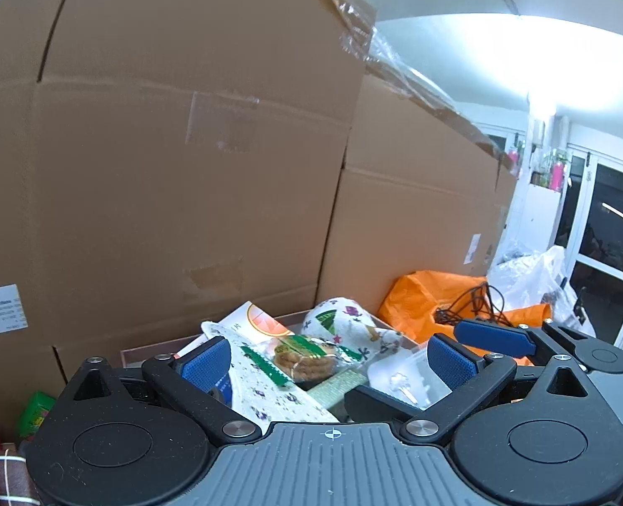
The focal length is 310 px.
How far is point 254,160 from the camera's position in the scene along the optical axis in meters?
0.288

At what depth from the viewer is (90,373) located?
0.245ft

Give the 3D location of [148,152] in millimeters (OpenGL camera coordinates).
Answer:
(-130, 80, -214)

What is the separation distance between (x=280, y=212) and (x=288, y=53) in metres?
0.170

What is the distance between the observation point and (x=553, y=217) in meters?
1.283

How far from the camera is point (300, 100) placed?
11.62 inches

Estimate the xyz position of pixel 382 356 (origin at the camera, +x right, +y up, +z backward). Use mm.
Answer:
(62, -91, -261)

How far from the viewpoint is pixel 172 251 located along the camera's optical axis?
0.860ft

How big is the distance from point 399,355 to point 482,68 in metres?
2.273

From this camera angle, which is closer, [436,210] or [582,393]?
[582,393]

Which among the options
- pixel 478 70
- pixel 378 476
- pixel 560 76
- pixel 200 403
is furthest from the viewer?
pixel 478 70

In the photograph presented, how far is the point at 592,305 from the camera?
1.869 m

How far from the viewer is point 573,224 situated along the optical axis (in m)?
1.948

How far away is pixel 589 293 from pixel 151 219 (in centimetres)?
306.0

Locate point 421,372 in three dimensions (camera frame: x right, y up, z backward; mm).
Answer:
(96, -105, -249)

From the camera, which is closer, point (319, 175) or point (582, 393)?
point (582, 393)

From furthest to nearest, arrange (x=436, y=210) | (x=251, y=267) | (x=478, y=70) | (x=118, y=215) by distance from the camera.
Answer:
(x=478, y=70) → (x=436, y=210) → (x=251, y=267) → (x=118, y=215)

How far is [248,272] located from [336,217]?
0.454ft

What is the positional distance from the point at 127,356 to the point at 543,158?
197.0cm

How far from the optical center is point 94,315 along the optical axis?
22.1 centimetres

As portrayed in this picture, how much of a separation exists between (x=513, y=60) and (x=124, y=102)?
6.874 feet

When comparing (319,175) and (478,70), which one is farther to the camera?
(478,70)

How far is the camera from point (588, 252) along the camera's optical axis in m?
1.873
